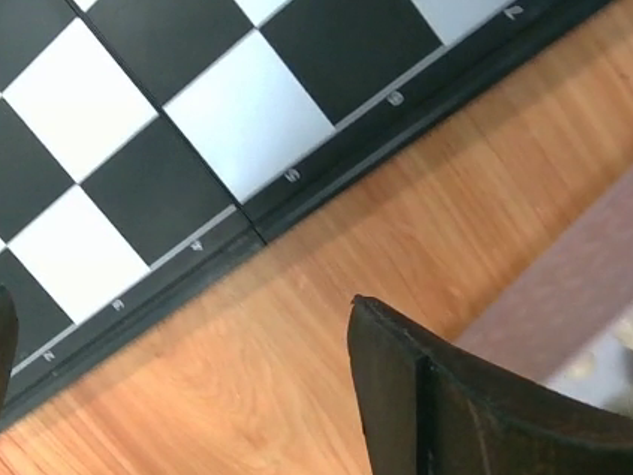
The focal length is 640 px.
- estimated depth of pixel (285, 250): 218mm
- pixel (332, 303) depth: 223mm
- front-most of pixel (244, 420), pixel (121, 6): pixel (121, 6)
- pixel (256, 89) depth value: 180mm
